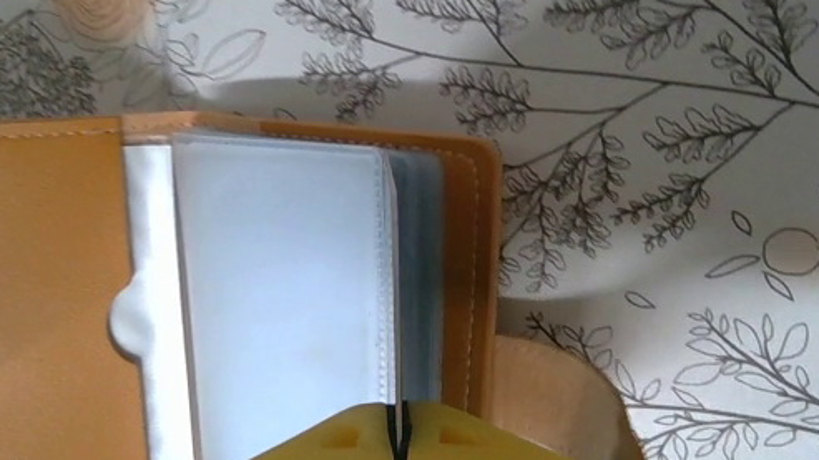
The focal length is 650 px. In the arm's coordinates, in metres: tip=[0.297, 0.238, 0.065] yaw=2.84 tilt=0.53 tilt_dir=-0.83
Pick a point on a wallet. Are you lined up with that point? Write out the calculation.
Wallet: at (14, 248)
Spot straight below the gripper: (483, 341)
Error right in the image ≈ -0.103 m
Error up in the image ≈ 0.014 m
Image right, in the arm's axes = (cos(yaw), sin(yaw)) = (cos(2.84), sin(2.84)) = (-0.955, 0.297)
Image up, in the arm's axes = (-sin(yaw), cos(yaw)) = (-0.297, -0.955)
Move = error right * image right + error up * image up = -0.103 * (-0.955, 0.297) + 0.014 * (-0.297, -0.955) = (0.094, -0.044) m
New position = tip + move = (0.297, 0.238) + (0.094, -0.044) = (0.391, 0.194) m
Distance to move = sqrt(0.094^2 + (-0.044)^2) = 0.104 m
Lined up (within 0.02 m)? 0.104 >= 0.02, so no
